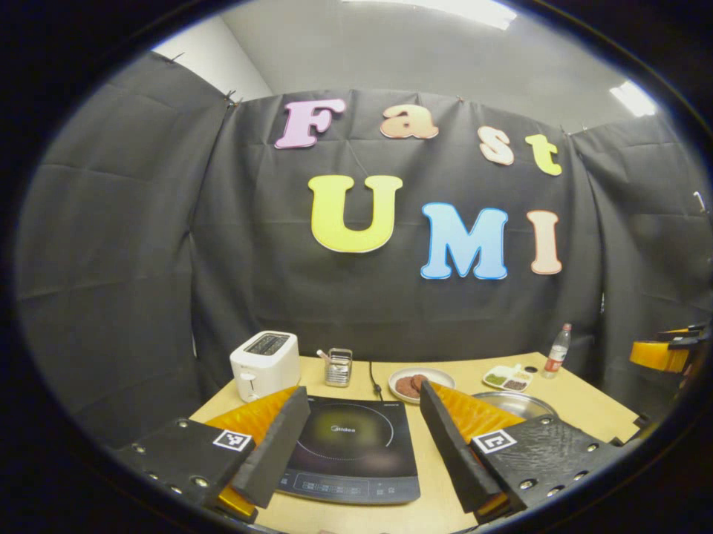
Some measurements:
Operator: At what distance from the camera does the spot at pixel (362, 225) appear? (in cm) Answer in a sentence.
Robot: I'd say 87.1 centimetres.
Operator: the depth at the black induction cooktop at (348, 445)? (in cm) Answer in a sentence.
Robot: I'd estimate 33.9 centimetres.
Operator: What's the range from the camera to the spot at pixel (275, 254)? (in cm) Answer in a sentence.
Robot: That's 87.6 centimetres.
Operator: Please tell me the depth of the spot at pixel (279, 115) as seen from the camera. (in cm) Tell me briefly.
Robot: Estimated at 87.6 centimetres.
Operator: I need to know: is the spot at pixel (336, 186) over 37 centimetres from the camera?
Robot: Yes.
Operator: Give me the range from the camera to the spot at pixel (417, 366). (in cm) Tell me briefly.
Robot: Roughly 81.5 centimetres.
